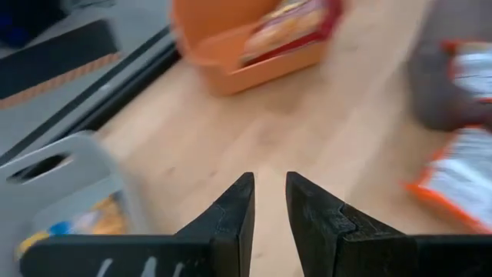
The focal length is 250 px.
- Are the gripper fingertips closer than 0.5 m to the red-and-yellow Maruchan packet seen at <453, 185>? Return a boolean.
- True
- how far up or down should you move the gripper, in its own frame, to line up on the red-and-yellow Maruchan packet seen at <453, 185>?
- Down by 0.061 m
